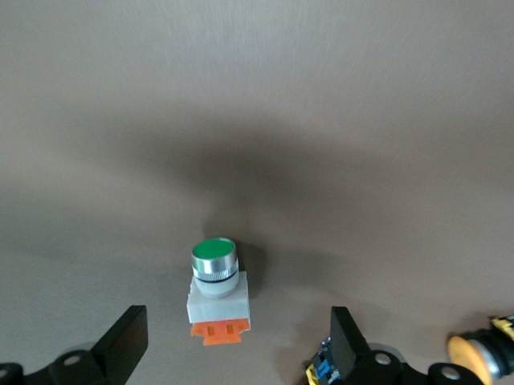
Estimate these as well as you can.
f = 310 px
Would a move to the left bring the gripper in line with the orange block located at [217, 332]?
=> yes
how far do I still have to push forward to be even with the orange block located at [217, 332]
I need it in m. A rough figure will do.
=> 0.03 m forward.
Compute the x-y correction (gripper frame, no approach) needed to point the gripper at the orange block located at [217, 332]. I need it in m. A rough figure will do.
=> 0.02 m left and 0.03 m down.
